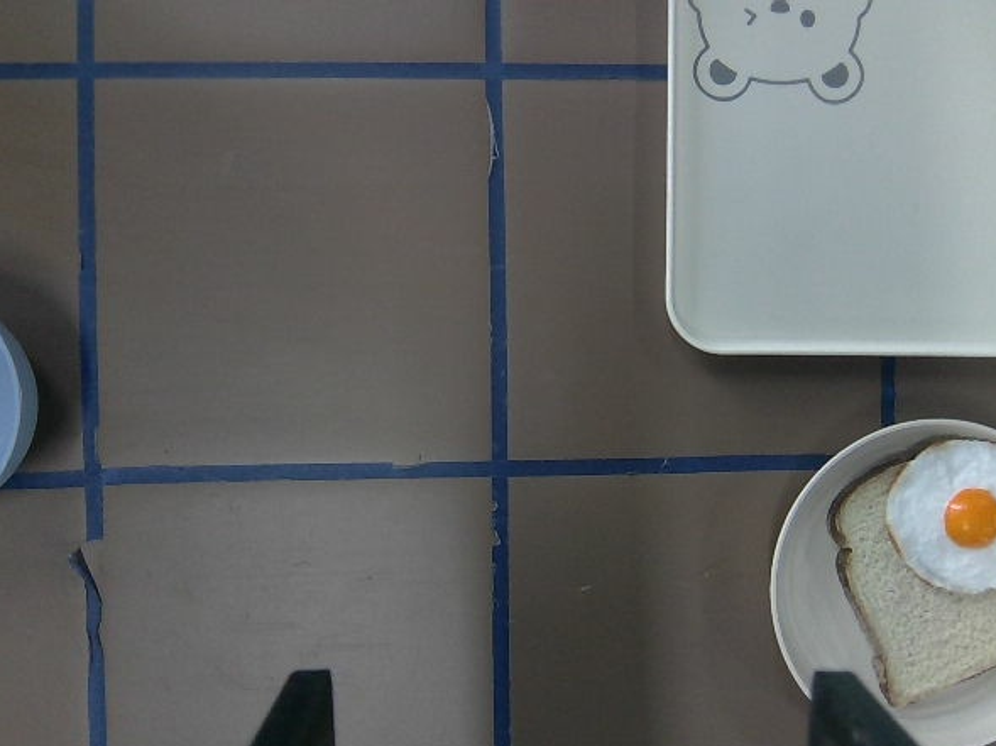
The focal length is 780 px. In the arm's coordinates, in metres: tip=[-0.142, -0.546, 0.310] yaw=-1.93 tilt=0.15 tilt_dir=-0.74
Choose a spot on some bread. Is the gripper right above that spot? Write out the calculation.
Bread: pixel (934, 638)
Where the gripper would land: (502, 518)
Offset right in the picture ≈ 0.255 m
Offset up in the picture ≈ -0.077 m
Picture right, in the arm's axes = (cos(yaw), sin(yaw)) = (cos(-1.93), sin(-1.93)) = (-0.352, -0.936)
Picture up, in the arm's axes = (-sin(yaw), cos(yaw)) = (0.936, -0.352)
Move = offset right × picture right + offset up × picture up = 0.255 × (-0.352, -0.936) + (-0.077) × (0.936, -0.352) = (-0.162, -0.212) m
Goal = tip + move = (-0.142, -0.546) + (-0.162, -0.212) = (-0.304, -0.758) m
Distance to move = √((-0.162)² + (-0.212)²) = 0.267 m
Lined up (within 0.02 m)? 0.267 ≥ 0.02, so no
